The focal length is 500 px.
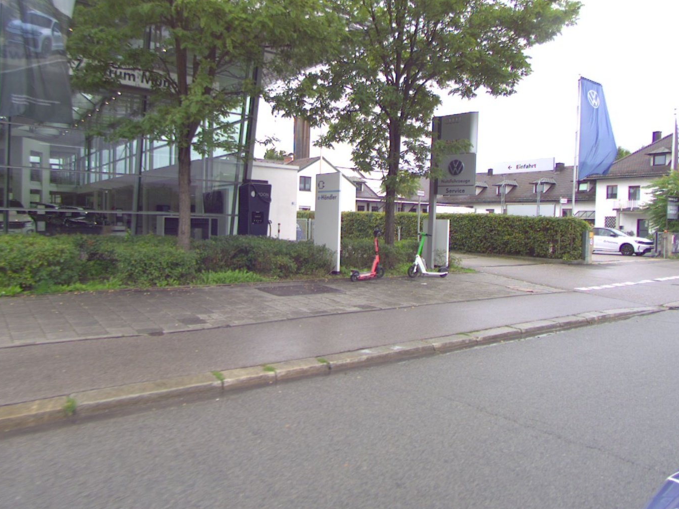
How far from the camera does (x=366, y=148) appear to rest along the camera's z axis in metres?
16.8

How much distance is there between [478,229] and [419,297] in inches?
553

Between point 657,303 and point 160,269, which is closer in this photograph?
point 160,269

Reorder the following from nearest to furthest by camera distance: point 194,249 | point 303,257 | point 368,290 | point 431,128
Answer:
point 368,290
point 194,249
point 303,257
point 431,128

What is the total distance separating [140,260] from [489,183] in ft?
219

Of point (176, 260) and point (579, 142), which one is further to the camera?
point (579, 142)

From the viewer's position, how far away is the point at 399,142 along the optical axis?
14.7 meters

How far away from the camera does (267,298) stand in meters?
8.87

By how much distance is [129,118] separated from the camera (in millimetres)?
10998

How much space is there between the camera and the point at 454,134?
51.3 feet

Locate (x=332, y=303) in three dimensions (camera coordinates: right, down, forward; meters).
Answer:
(-0.13, 0.83, 8.86)

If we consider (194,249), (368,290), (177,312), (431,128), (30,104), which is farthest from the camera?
(431,128)

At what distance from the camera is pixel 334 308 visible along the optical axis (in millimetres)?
8510

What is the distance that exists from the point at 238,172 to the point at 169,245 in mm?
6729

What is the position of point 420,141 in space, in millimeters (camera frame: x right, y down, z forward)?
(2124, -2923, 13503)

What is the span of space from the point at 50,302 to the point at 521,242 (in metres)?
18.8

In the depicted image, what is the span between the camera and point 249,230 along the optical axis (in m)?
15.7

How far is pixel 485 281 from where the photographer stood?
13.4 meters

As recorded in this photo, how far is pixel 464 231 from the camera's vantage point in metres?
23.9

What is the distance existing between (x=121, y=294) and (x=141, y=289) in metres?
0.54

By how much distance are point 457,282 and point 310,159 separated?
3777cm

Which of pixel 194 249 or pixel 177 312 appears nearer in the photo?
pixel 177 312

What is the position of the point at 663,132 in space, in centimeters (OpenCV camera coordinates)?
(3378, -1246, 5598)
